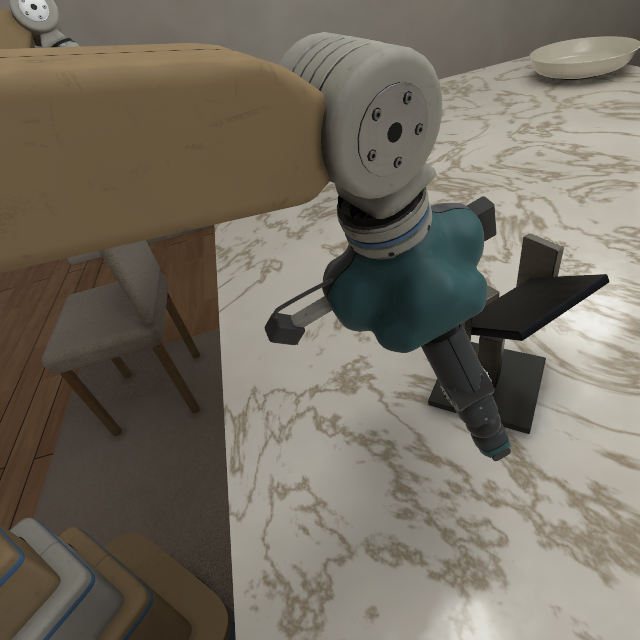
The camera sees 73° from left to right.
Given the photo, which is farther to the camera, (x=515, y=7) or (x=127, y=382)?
(x=515, y=7)

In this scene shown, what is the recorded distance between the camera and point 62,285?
3053mm

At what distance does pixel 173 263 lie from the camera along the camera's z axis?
2.997 metres

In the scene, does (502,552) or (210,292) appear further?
(210,292)

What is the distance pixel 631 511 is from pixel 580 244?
555 millimetres

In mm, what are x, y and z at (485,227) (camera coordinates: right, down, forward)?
(125, -70, 322)

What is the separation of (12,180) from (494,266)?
0.850m

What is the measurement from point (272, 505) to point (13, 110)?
21.10 inches

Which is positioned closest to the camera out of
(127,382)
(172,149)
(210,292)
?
(172,149)

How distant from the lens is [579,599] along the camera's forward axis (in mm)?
435

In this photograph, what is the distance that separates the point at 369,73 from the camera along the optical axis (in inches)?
7.35

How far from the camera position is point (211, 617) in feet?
3.682

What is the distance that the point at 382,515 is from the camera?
0.533m

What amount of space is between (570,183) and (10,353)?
2.918 meters

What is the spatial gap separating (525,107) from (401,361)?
1250 mm

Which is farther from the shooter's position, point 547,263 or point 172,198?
point 547,263

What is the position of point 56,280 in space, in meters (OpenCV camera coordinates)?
(-1.924, -0.288, 3.127)

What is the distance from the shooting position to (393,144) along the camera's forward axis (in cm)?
21.3

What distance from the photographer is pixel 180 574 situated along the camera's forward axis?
3.995 ft

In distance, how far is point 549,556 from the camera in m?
0.468

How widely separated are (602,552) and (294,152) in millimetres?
527

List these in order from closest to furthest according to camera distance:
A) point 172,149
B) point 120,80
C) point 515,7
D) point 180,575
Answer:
point 120,80
point 172,149
point 180,575
point 515,7

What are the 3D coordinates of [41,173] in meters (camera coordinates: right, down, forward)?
(-0.097, -0.051, 0.149)
